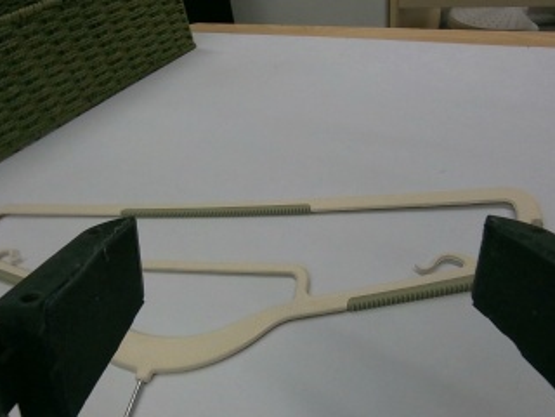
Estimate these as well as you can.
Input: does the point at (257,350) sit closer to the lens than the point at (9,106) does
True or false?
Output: true
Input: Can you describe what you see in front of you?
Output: A plastic clothes hanger lies on a white surface, between and beyond my two dark gripper fingers. A woven container stands at the upper left. Behind the far edge of the surface, there are a few partly visible background items.
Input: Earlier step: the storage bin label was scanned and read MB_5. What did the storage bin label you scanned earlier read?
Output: The storage bin label read MB_5.
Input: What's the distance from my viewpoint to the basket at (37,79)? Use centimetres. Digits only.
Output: 40.3
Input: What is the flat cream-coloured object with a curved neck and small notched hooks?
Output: A clothes hanger
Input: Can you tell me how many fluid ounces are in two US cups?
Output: There are 16 US fluid ounces in two US cups.
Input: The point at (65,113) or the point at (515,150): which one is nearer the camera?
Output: point at (515,150)
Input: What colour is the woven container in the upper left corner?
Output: It is green.
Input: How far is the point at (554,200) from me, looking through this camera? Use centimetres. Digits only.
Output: 22.4
